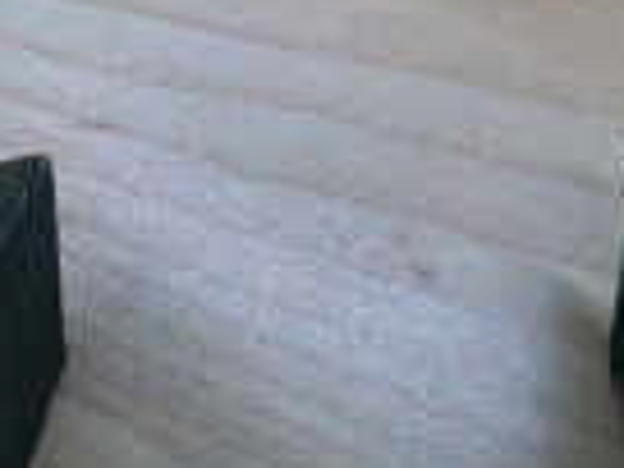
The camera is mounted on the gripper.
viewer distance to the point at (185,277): 11.0 cm
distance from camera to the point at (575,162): 12.0 cm
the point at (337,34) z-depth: 12.7 cm
